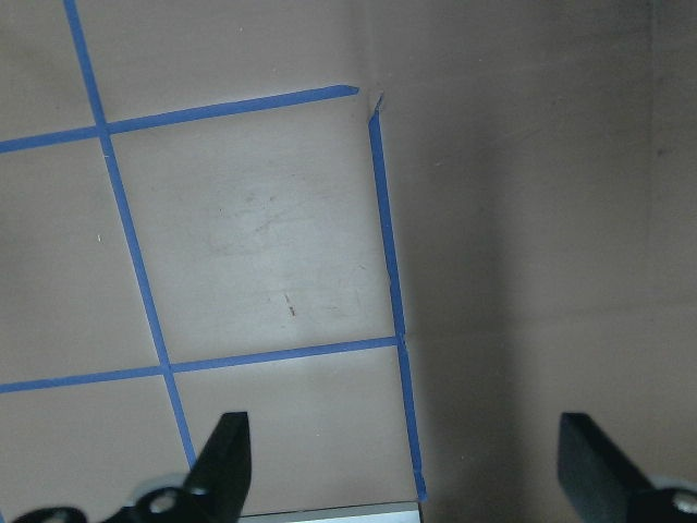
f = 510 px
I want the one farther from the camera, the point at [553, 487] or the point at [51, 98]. The point at [553, 487].
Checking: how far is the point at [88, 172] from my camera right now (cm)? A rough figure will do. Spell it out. Forty-six centimetres.
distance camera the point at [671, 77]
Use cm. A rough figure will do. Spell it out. Forty-three centimetres.
